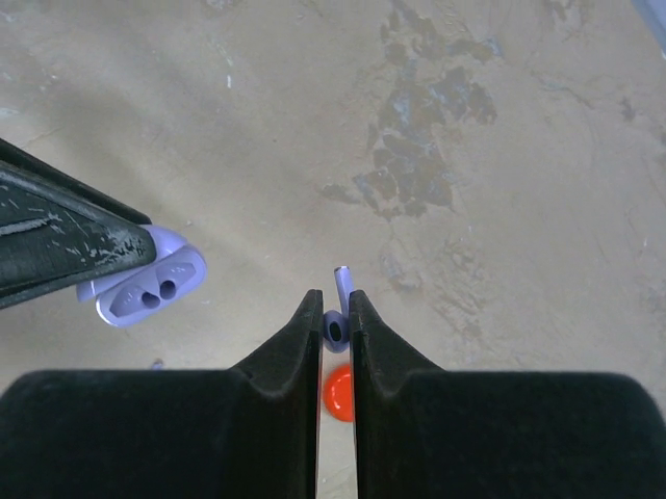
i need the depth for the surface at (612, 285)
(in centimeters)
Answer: 41.6 centimeters.
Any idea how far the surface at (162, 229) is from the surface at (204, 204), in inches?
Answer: 5.9 inches.
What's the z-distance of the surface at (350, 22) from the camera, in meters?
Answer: 0.319 meters.
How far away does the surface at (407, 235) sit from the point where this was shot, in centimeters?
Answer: 35.2 centimeters.
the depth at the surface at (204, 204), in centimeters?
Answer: 30.8 centimeters.
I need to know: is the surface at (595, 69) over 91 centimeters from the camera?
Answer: Nope.
